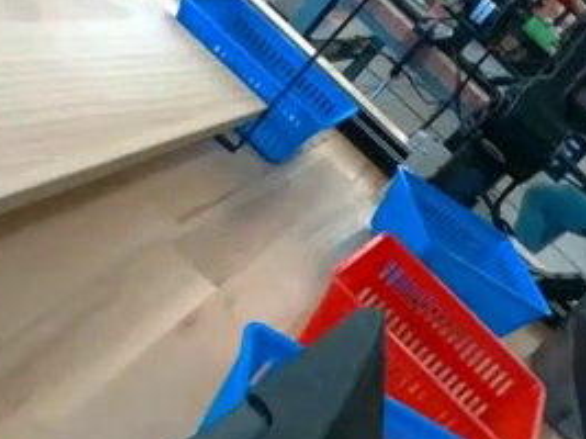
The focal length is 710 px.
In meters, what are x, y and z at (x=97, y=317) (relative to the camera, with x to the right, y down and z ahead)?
(-0.086, 0.044, 0.343)

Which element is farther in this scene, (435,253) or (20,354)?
(435,253)

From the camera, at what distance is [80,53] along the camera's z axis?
41.6 centimetres

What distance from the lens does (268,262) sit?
18.62 inches

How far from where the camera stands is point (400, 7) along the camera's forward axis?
1.796 meters

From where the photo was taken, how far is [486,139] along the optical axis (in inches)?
28.68

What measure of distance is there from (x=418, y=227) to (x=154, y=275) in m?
0.231

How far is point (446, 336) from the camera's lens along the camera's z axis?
1.551 feet

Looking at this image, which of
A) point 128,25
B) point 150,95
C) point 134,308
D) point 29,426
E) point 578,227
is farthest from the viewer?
point 578,227

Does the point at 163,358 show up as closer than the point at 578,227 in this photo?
Yes

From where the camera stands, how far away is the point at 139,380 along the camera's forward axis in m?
0.330

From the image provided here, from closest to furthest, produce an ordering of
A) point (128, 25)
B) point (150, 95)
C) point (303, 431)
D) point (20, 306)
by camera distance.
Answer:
point (303, 431) < point (20, 306) < point (150, 95) < point (128, 25)

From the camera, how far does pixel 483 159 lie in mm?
736

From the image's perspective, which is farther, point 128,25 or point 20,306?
point 128,25

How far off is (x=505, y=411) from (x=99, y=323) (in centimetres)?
26.3

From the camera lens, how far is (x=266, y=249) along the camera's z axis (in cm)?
48.3

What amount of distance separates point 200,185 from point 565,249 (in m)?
0.473

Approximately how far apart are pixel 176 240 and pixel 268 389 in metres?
0.354

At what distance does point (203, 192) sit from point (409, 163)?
34.2 centimetres

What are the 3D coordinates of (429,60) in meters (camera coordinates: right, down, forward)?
(0.345, -0.403, 1.768)

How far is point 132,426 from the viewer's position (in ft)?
1.013

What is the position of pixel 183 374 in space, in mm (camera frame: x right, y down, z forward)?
(-49, 73, 349)

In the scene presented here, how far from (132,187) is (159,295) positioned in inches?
3.32
